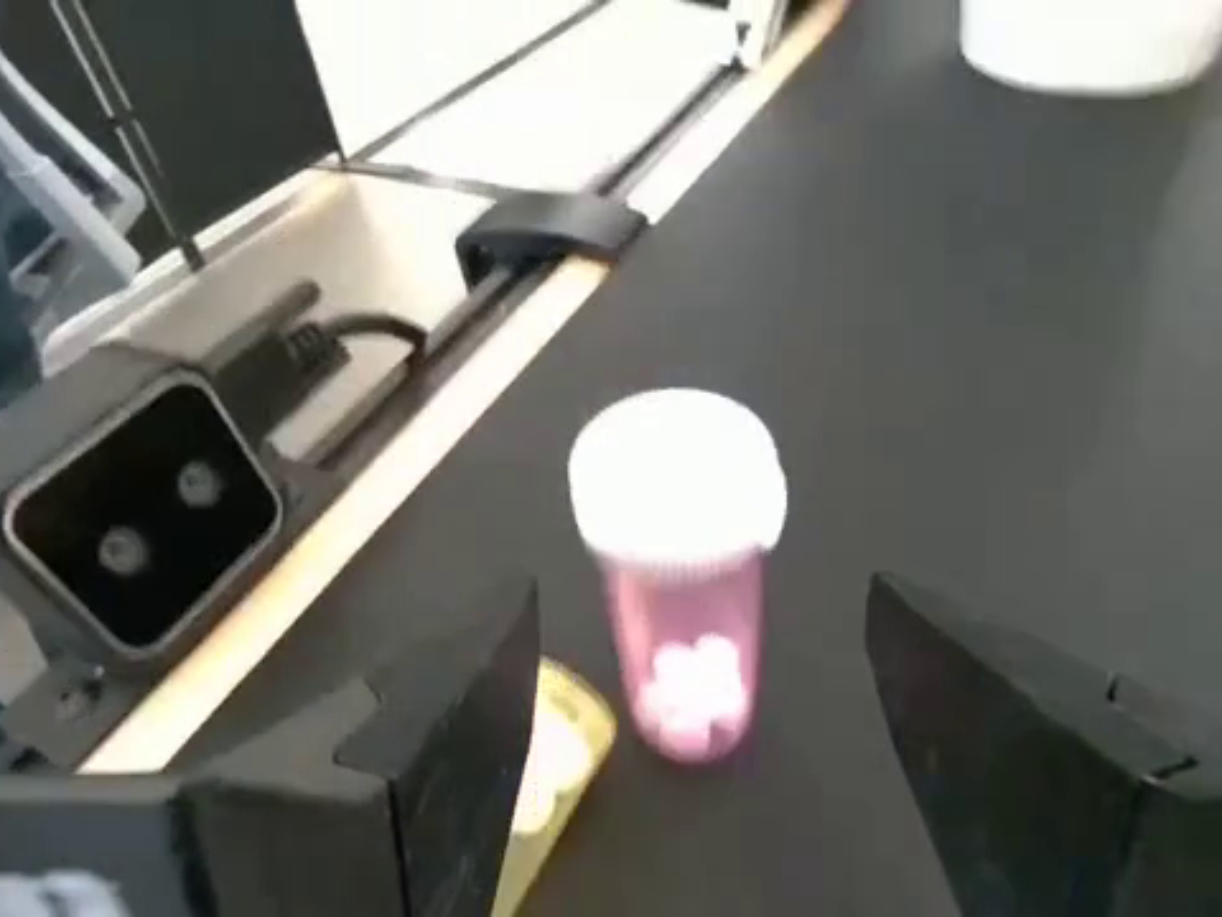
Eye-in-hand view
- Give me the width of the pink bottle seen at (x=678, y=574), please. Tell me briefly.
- Roughly 0.9 inches.
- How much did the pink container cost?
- Can't tell from the photo.
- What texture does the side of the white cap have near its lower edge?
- It has fine vertical ridges.
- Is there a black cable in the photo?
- Yes, a black cable curves near the wooden edge on the left.
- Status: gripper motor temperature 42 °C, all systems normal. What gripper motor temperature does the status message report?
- The status message reports 42 °C.
